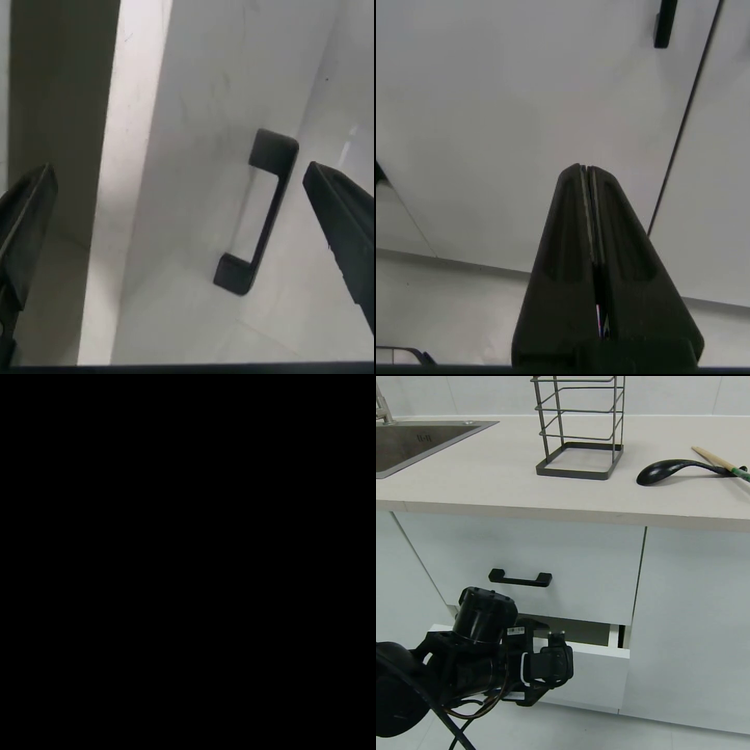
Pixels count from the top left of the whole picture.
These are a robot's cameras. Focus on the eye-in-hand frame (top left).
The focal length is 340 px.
sensor-to-spot at (326, 101) distance: 55.7 centimetres
the spot at (353, 352) camera range: 61.0 centimetres
lens-to-spot at (332, 72) distance: 54.6 centimetres
the spot at (371, 72) camera distance: 52.3 centimetres
distance from camera to the spot at (348, 207): 10.2 centimetres
